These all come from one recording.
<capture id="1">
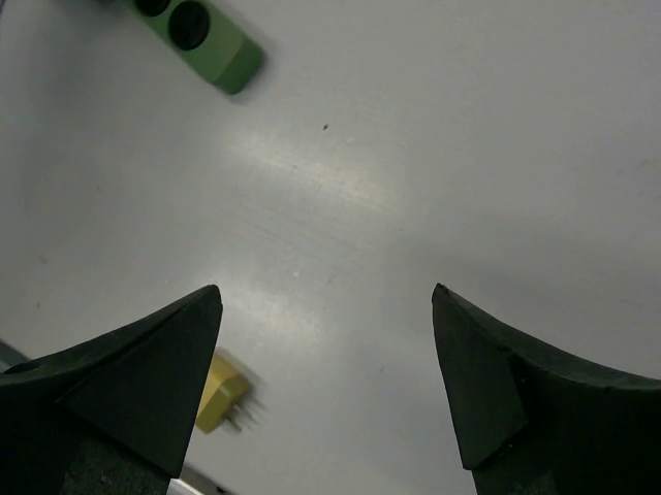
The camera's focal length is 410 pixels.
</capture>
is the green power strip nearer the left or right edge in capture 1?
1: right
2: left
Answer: 2
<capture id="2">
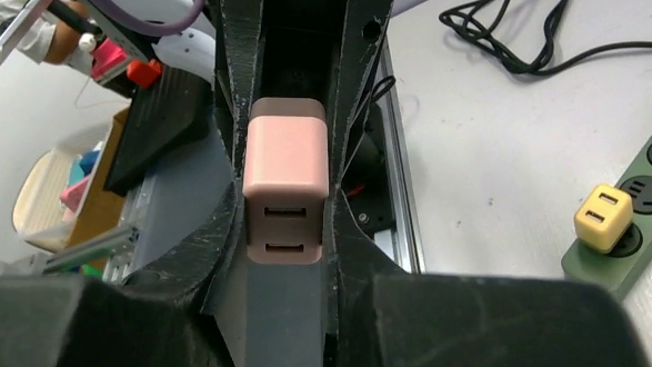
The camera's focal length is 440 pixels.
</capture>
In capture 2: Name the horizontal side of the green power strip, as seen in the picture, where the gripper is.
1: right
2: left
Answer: 2
